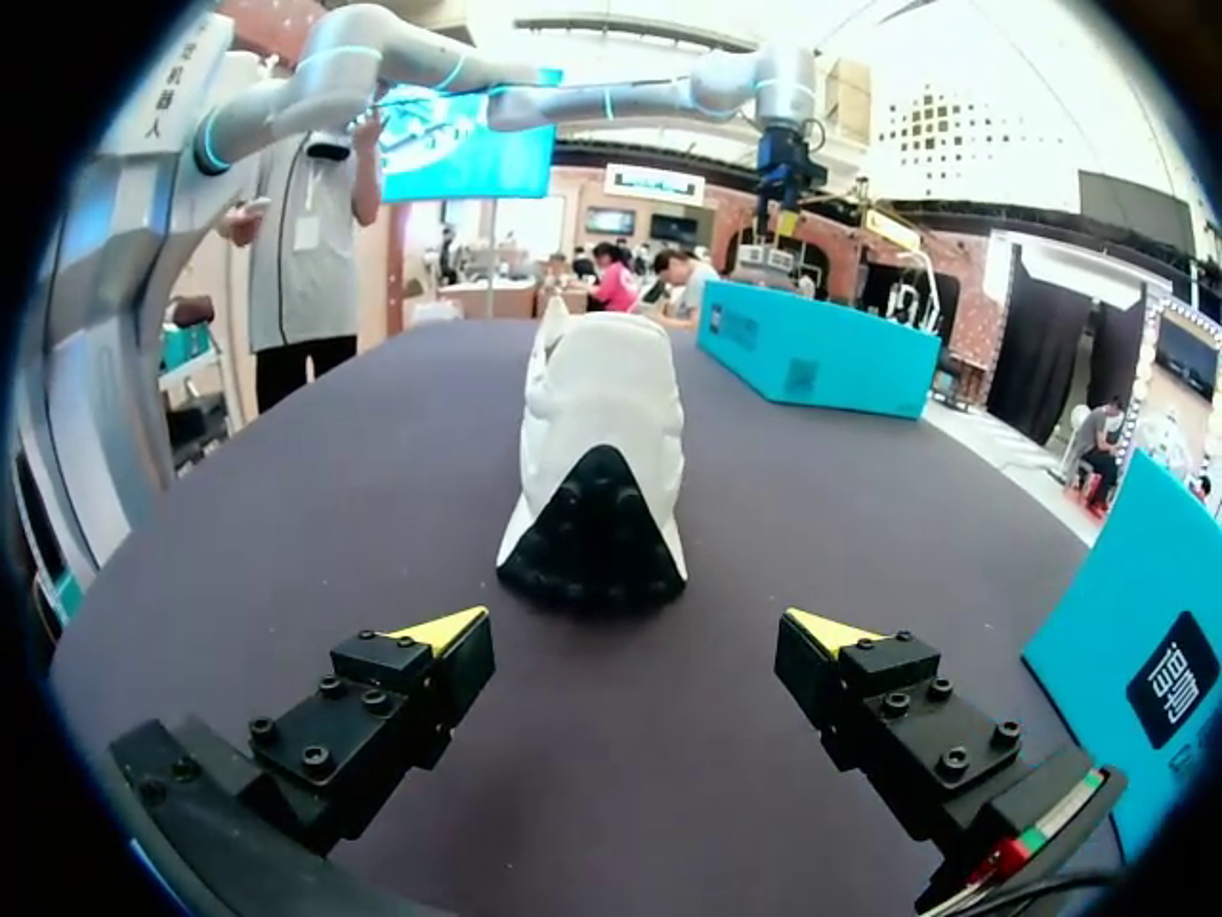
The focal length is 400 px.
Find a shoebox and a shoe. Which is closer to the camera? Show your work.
Shoebox: at (804, 352), depth ≈ 46.0 cm
Shoe: at (592, 535), depth ≈ 15.0 cm
Depths: 15.0 < 46.0
Closer: shoe
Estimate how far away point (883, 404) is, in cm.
51.3
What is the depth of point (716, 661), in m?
0.154
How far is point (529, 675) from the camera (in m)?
0.139
